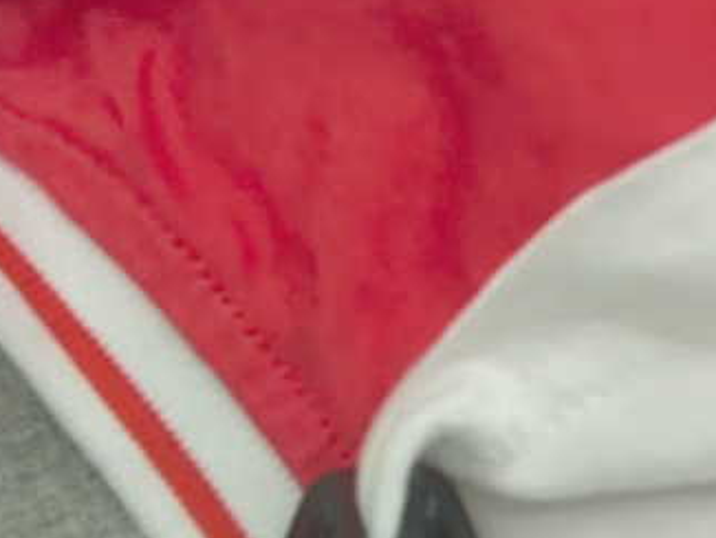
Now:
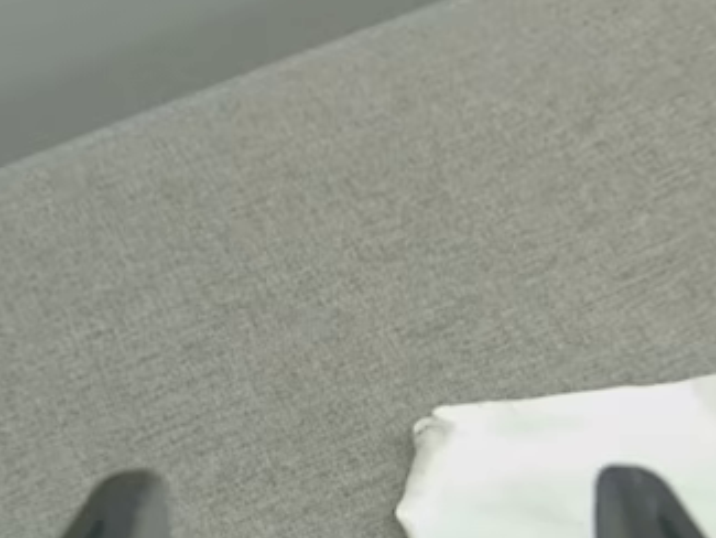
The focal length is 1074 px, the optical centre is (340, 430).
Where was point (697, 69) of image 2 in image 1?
out of view
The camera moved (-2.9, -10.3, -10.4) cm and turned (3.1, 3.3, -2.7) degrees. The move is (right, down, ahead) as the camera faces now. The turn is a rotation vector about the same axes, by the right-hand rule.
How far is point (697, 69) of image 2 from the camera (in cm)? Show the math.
In image 1: out of view, so can't triangulate
Depth by eye ≈ 31.2 cm
